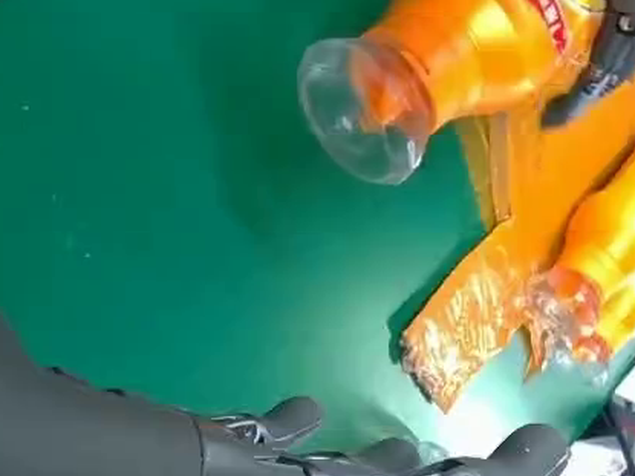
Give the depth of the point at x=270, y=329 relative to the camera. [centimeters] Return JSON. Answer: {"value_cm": 36.1}
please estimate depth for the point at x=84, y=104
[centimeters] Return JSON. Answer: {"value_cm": 25.7}
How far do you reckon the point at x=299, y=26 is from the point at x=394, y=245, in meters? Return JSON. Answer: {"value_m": 0.151}
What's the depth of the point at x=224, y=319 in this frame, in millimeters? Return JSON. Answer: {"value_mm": 337}
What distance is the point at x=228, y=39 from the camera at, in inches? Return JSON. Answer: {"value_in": 11.2}
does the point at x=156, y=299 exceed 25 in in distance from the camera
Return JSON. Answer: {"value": false}
